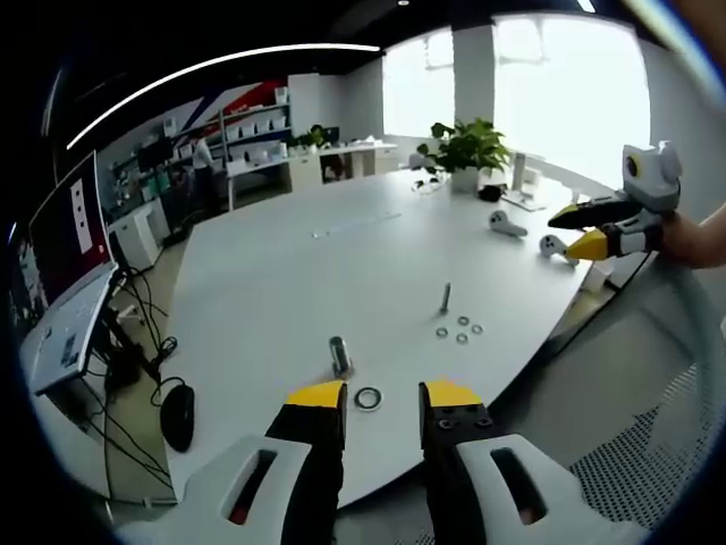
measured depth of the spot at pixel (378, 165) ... 354 cm
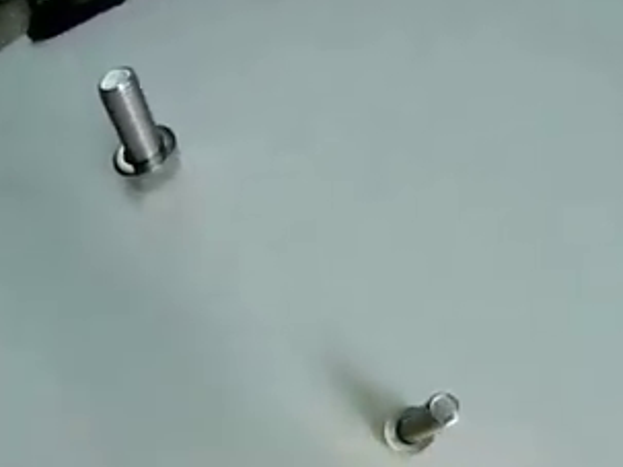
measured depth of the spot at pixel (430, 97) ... 26 cm
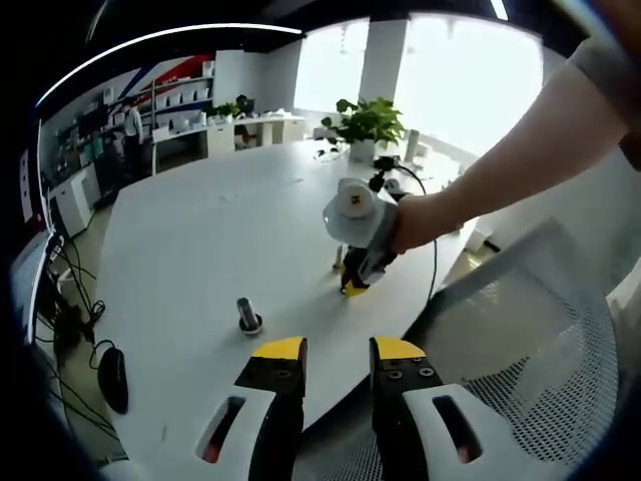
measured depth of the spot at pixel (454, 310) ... 33 cm
